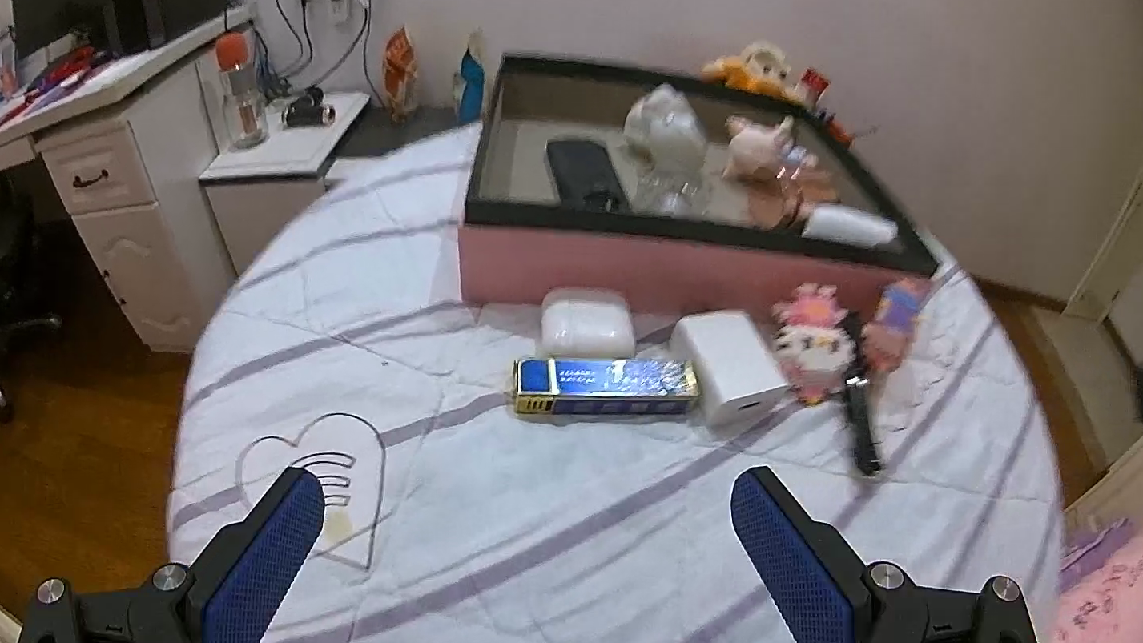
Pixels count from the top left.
The estimated width of the blue-and-gold case is 2.3 cm.
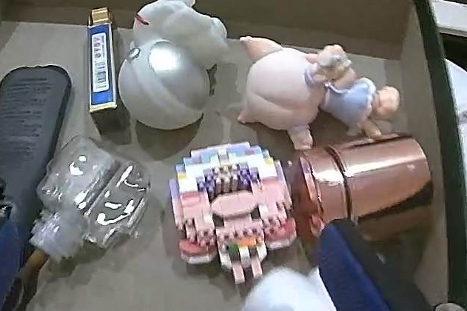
The estimated width of the pink brick model located at (x=230, y=194) is 4.9 cm.
